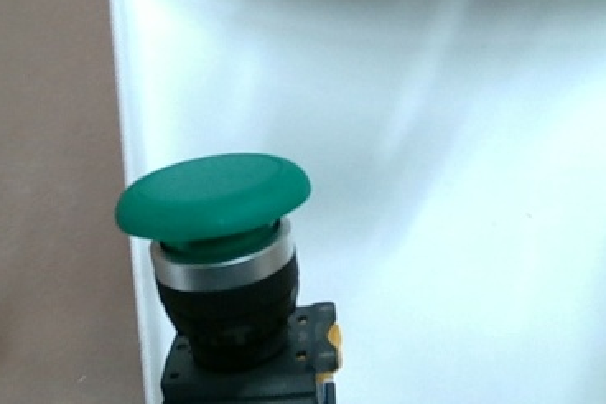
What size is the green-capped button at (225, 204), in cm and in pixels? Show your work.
Physical size ≈ 3.9 cm
Edges: (115, 215), (307, 197)
Apparent size = √((307 - 115)² + (215 - 197)²) = 193 px
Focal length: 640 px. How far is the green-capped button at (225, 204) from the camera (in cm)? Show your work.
Depth = focal length × physical size / apparent size = 640 × 3.9 / 193 = 12.9 cm
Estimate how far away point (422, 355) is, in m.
0.254
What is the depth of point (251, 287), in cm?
12.5
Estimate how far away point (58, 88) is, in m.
0.260
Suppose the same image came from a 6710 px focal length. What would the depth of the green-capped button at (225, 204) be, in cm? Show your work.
Depth = focal length × physical size / apparent size = 6710 × 3.9 / 193 = 135.6 cm
